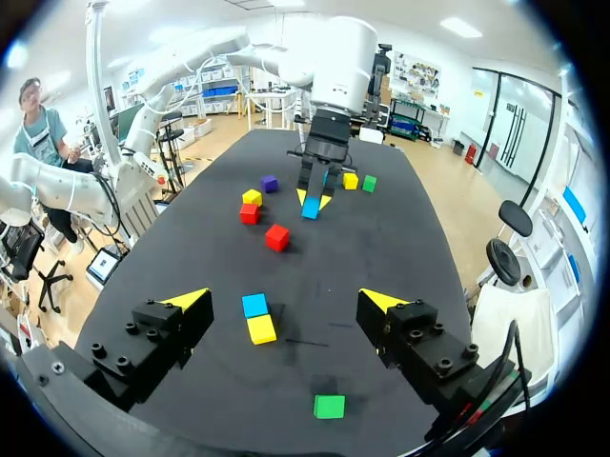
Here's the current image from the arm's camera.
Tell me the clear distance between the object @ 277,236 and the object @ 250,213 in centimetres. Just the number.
5.0
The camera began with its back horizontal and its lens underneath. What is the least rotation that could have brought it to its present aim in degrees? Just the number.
45
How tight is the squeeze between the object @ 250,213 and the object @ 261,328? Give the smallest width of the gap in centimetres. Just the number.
19.8
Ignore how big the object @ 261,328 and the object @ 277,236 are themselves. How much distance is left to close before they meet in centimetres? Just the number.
12.8
